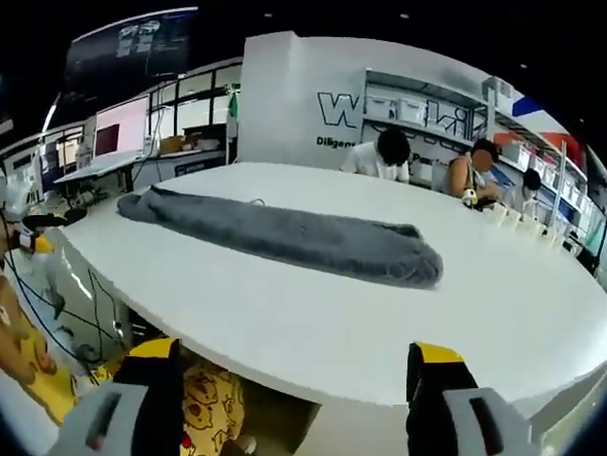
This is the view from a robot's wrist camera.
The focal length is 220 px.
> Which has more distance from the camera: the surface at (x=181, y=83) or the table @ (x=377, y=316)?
surface at (x=181, y=83)
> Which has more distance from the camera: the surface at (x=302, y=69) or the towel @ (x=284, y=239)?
surface at (x=302, y=69)
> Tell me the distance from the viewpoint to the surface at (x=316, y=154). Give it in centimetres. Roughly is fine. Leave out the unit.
281
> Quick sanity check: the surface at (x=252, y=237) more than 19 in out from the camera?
No.
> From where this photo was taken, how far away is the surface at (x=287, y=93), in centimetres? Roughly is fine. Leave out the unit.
261
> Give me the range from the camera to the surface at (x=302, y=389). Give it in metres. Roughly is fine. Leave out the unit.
0.13
